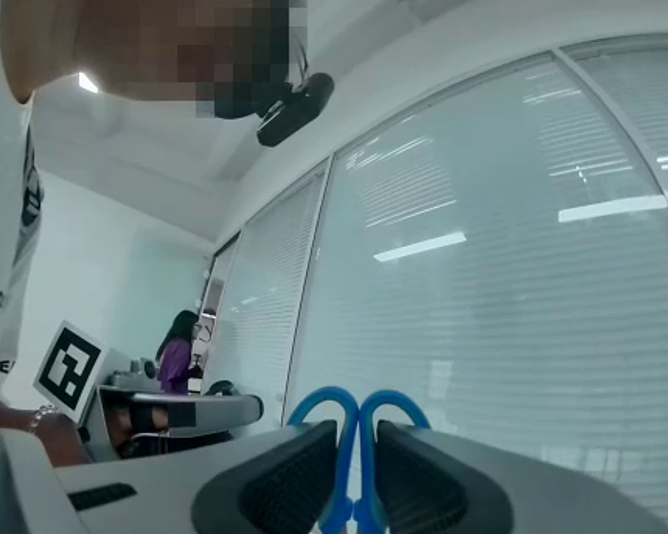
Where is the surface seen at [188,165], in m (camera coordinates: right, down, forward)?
(-1.686, -1.234, 2.528)

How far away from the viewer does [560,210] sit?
0.363 m

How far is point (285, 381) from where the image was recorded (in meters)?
0.761

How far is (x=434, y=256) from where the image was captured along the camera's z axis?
550mm

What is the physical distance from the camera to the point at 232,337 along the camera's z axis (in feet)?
4.100

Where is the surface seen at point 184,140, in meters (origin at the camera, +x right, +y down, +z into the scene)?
(-1.629, -1.432, 2.300)

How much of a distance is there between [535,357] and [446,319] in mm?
195

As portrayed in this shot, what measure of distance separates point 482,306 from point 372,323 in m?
0.286

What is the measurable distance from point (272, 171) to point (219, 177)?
1.297 m

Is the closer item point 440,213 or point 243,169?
point 440,213

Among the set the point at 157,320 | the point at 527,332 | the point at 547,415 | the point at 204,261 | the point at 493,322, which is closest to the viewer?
the point at 547,415

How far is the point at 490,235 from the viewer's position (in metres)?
0.463

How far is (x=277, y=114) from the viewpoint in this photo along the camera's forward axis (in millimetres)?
253

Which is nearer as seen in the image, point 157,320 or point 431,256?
point 431,256

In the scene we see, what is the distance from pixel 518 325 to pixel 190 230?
2.843 metres

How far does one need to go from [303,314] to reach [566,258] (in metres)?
0.771

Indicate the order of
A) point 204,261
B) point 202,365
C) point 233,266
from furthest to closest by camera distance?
point 204,261 > point 233,266 > point 202,365

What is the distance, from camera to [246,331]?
1134mm

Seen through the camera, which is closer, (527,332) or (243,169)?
(527,332)

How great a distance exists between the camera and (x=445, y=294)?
0.490m

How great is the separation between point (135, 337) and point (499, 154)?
8.912 ft

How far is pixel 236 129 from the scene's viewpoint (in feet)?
6.916

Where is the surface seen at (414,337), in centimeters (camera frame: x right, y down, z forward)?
(18.4, 15.9, 50.2)
